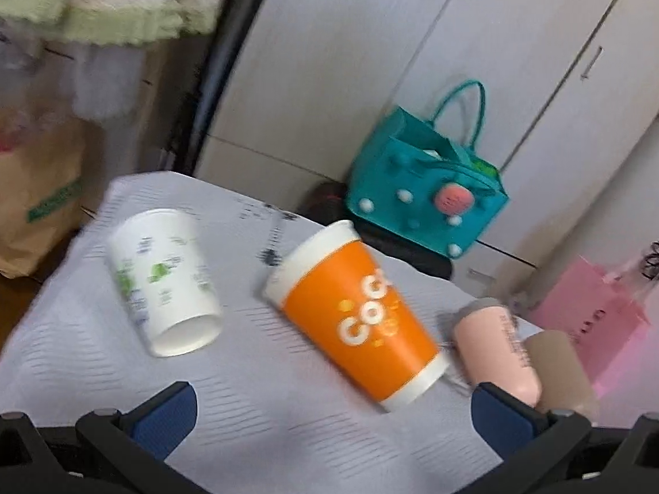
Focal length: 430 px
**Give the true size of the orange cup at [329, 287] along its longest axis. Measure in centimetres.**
I'd guess 13.8 centimetres.

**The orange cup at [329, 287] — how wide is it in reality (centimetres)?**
About 7.1 centimetres across.

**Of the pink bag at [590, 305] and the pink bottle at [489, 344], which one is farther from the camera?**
The pink bag, I'd say.

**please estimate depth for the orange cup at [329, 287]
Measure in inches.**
Looks like 12.0 inches.

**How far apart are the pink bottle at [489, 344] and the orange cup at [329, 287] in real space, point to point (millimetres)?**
approx 178 millimetres

